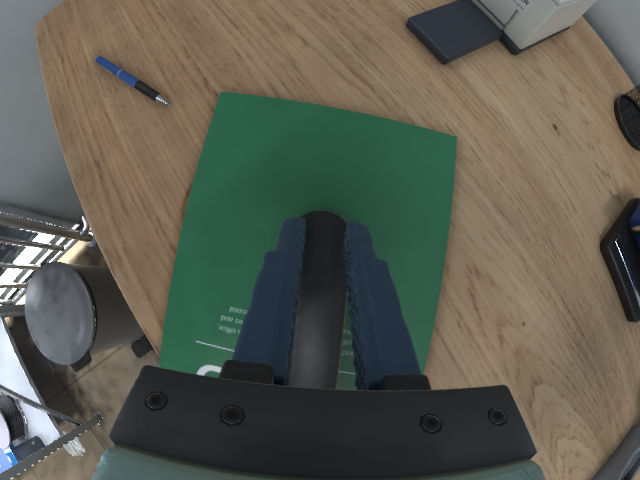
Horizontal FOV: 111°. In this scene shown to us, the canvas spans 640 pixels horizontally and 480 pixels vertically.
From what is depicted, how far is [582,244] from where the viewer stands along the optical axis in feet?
0.86

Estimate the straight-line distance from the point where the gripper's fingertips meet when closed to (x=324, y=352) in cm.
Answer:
7.1

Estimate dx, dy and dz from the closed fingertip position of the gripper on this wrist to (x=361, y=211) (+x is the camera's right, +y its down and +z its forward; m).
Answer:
(0.029, -0.019, 0.082)

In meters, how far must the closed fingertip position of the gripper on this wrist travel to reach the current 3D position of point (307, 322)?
0.05

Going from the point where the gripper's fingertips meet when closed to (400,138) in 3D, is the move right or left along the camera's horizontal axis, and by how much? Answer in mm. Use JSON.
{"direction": "right", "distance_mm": 64}

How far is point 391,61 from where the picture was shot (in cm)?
27.6

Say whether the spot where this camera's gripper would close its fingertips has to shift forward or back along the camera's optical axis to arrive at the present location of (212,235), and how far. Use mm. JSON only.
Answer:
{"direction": "forward", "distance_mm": 77}

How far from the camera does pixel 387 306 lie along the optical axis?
0.338ft

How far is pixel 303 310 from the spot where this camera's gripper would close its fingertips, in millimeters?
47

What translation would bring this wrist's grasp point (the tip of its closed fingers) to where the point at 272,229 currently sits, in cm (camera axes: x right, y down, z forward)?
(-3.8, -0.5, 7.9)

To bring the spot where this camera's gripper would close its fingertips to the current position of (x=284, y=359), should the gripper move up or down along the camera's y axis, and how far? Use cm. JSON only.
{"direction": "down", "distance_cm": 3.3}

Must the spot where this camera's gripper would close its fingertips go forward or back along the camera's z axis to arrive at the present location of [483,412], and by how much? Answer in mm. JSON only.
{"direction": "back", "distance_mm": 113}

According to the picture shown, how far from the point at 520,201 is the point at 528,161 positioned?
0.146 ft

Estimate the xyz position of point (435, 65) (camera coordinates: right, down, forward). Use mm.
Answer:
(113, -171, 277)

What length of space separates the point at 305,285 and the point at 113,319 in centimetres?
72.9

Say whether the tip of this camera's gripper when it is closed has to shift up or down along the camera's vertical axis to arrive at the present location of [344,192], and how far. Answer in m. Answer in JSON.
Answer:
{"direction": "up", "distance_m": 0.034}

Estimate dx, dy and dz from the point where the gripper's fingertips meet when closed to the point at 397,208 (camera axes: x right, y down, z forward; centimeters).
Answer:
(5.8, -2.2, 8.4)

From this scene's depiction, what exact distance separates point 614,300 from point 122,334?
100.0 cm

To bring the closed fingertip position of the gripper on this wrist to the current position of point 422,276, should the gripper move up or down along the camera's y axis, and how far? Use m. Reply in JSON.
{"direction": "down", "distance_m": 0.031}

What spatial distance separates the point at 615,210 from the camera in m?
0.27
